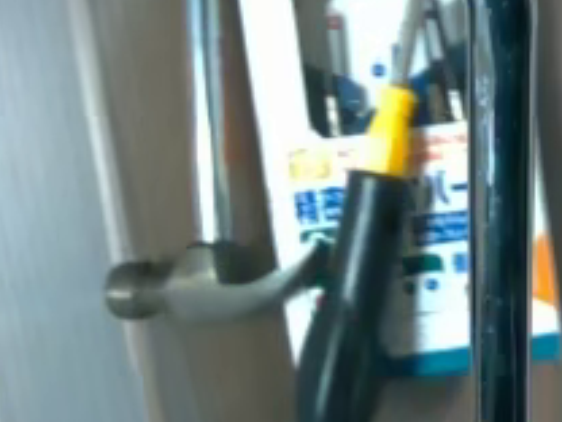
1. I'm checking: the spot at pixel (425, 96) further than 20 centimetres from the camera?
yes
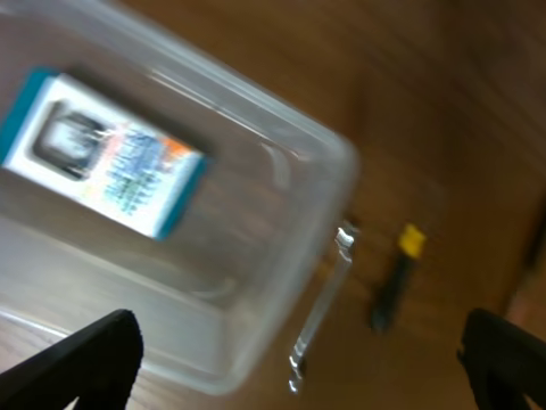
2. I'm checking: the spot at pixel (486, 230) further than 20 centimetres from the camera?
yes
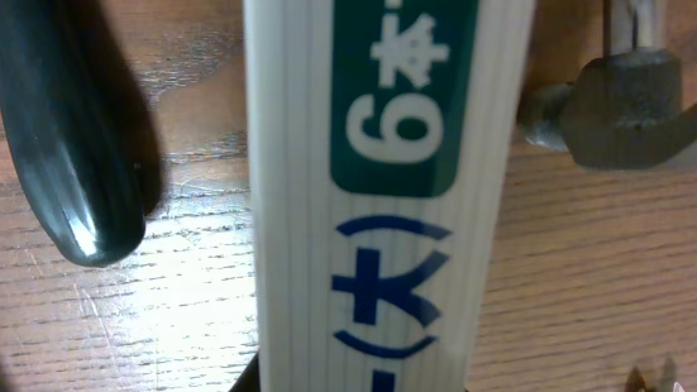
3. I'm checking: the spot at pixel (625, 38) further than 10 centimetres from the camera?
no
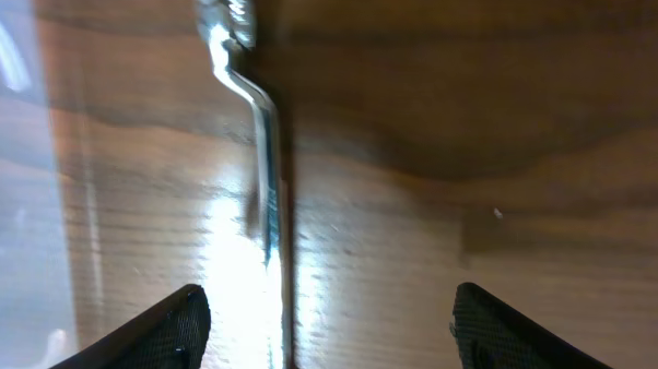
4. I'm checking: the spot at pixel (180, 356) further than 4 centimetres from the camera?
yes
